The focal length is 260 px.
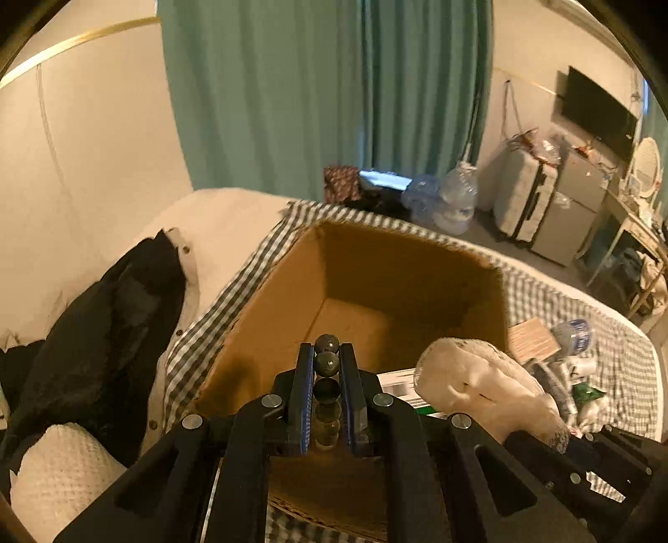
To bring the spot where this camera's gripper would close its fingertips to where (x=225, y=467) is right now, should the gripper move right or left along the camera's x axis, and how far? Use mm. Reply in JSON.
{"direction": "left", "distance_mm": 25}

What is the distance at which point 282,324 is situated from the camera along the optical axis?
0.901ft

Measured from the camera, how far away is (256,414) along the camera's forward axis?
7.3 centimetres

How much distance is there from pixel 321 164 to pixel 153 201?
1018mm

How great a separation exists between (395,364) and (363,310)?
0.095 metres

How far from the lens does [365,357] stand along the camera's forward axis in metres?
0.326

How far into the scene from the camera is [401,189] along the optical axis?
1.784 metres

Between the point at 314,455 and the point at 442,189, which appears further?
the point at 442,189

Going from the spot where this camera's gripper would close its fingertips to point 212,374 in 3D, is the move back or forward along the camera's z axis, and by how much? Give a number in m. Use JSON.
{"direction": "forward", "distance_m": 0.045}

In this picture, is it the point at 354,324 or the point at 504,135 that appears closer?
the point at 354,324

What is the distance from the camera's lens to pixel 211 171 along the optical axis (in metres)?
0.737

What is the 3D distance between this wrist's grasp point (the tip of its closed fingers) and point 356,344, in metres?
0.217

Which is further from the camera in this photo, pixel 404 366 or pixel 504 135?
pixel 504 135

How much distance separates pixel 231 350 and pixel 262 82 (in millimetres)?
954

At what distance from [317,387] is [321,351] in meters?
0.017

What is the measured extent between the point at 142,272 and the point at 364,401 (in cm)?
44.1

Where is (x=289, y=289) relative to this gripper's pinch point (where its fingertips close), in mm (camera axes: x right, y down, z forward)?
(-36, -31, 142)

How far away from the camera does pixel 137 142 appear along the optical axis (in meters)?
0.407

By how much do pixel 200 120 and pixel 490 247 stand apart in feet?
5.483

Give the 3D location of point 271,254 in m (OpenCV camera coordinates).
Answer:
(-0.094, -0.057, 0.459)

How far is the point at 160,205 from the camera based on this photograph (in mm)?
548

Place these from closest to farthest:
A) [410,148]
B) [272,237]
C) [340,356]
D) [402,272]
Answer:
[340,356]
[402,272]
[272,237]
[410,148]

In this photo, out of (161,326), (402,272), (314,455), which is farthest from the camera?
(161,326)

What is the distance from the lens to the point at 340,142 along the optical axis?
5.177ft

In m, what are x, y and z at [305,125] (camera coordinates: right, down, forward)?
(-0.086, -0.762, 1.045)

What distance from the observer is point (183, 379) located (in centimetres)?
30.0

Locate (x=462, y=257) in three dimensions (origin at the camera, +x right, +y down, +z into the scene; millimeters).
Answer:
(147, -30, 243)
